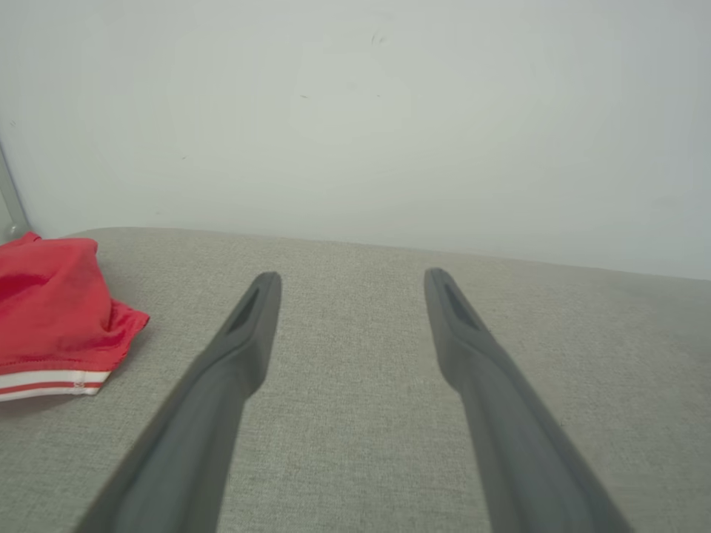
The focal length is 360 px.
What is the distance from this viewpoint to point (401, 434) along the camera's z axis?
9.49 inches

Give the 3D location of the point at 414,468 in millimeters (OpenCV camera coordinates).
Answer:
(36, 124, 223)

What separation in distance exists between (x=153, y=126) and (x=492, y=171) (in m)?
0.58

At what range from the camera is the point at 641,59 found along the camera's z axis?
20.17 inches

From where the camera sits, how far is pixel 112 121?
2.011 ft

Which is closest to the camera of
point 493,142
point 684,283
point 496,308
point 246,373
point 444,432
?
point 246,373

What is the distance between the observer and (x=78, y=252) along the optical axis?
28.5 cm

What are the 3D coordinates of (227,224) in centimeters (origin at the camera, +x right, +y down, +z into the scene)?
(-24.3, -8.1, 69.7)

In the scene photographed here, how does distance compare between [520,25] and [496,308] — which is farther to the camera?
[520,25]

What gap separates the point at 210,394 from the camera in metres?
0.07

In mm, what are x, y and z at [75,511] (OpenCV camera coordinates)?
(-149, 131, 193)

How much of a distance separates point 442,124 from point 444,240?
212mm

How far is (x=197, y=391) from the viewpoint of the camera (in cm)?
7.0

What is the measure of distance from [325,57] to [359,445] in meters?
0.54

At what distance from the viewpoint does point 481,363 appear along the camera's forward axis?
0.238ft

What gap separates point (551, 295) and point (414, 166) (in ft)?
1.05

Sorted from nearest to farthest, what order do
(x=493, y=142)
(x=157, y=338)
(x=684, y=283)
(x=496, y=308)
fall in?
(x=157, y=338) → (x=496, y=308) → (x=684, y=283) → (x=493, y=142)

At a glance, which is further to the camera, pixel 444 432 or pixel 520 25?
pixel 520 25

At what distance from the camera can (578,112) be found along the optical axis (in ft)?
1.83

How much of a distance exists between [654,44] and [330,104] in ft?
1.66

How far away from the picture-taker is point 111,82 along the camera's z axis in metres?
0.58

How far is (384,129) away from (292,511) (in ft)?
1.76

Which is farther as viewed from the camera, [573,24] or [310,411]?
[573,24]
